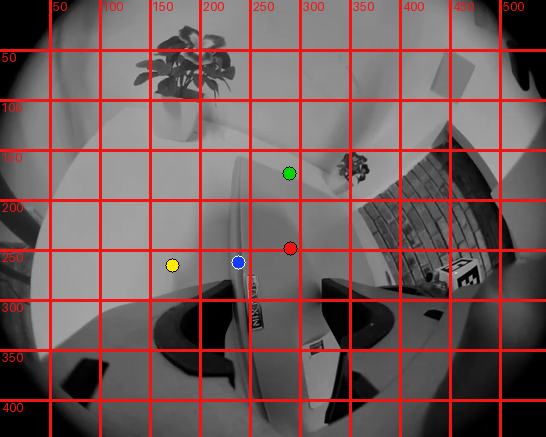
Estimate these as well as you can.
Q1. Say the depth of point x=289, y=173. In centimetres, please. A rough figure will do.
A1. 31

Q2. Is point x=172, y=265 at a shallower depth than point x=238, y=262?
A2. no

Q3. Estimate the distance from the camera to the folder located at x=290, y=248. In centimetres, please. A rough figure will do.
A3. 8

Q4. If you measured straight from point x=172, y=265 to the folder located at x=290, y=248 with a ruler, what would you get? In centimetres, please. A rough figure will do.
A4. 10

